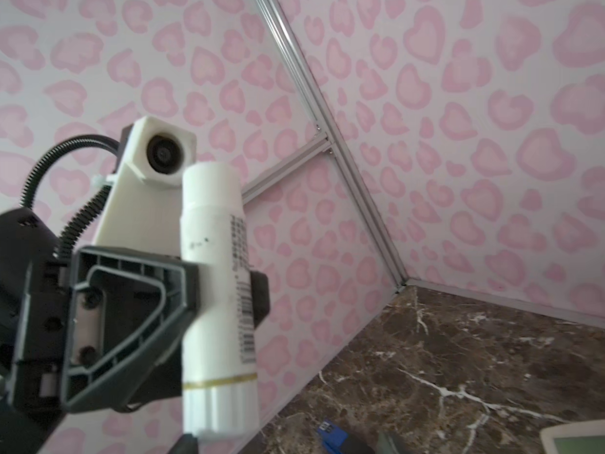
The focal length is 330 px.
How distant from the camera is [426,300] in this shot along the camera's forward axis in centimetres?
73.4

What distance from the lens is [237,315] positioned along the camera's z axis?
10.5cm

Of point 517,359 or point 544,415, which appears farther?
point 517,359

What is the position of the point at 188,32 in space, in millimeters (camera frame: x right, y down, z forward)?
(-238, -376, 680)

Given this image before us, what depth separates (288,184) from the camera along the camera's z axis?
0.772m

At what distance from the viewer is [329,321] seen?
81.9 cm

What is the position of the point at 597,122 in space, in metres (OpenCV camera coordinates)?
(0.346, -0.114, 0.408)

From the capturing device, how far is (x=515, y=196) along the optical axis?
0.535 meters

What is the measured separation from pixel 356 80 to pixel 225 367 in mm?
669

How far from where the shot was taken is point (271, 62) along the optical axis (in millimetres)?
757

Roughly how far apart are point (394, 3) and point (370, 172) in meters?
0.327

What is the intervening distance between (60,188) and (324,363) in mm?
623

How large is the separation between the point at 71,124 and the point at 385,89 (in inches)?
23.09

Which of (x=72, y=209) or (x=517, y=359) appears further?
(x=72, y=209)

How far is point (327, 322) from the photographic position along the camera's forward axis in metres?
0.816

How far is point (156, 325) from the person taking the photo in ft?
0.350

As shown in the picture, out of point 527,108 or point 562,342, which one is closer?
point 527,108

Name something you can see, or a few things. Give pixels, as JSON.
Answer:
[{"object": "glue stick", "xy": [216, 226]}]
